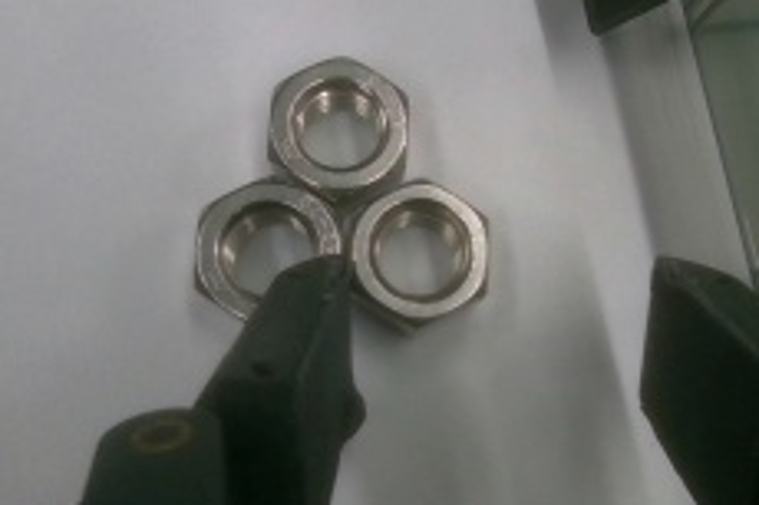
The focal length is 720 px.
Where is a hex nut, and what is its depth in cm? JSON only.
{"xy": [417, 202], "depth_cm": 11.1}
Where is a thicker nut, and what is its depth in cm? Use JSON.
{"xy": [334, 87], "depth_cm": 11.2}
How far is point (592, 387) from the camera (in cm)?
11.7
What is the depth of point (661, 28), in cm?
12.9
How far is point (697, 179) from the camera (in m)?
0.12
